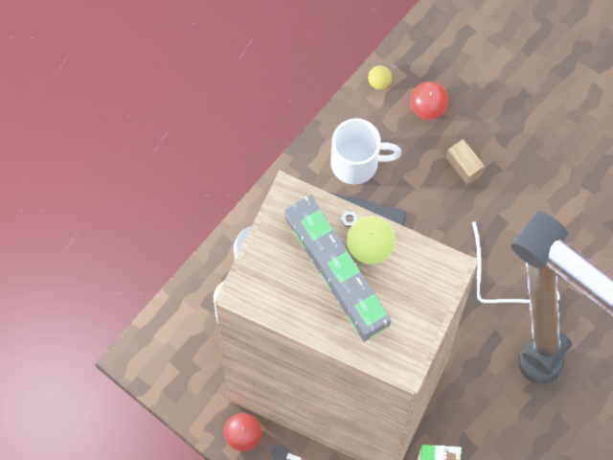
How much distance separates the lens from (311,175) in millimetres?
3594

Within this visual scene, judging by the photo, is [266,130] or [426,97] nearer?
[426,97]

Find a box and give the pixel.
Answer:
(337,267)

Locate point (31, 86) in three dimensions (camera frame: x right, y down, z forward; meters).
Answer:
(-0.585, -0.304, 4.566)

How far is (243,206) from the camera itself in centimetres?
357.8

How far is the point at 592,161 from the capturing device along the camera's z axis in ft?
11.828

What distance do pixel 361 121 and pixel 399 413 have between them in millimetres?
668

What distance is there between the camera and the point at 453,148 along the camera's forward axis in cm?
356.5

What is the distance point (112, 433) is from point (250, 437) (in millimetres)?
991

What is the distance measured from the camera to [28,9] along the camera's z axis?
4.617 metres

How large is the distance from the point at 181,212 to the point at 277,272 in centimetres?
160.4

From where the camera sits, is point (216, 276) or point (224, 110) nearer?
point (216, 276)

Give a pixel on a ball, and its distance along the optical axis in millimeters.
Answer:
[379,77], 3604 millimeters

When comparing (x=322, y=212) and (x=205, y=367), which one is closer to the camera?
(x=322, y=212)

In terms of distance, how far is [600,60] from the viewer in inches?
143.97

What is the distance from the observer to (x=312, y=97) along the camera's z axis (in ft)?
14.975

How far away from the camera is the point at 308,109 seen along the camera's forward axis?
455.6cm

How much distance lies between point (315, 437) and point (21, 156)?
1334 mm

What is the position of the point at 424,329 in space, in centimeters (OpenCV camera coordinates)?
(15.9, 13.3, 288.3)
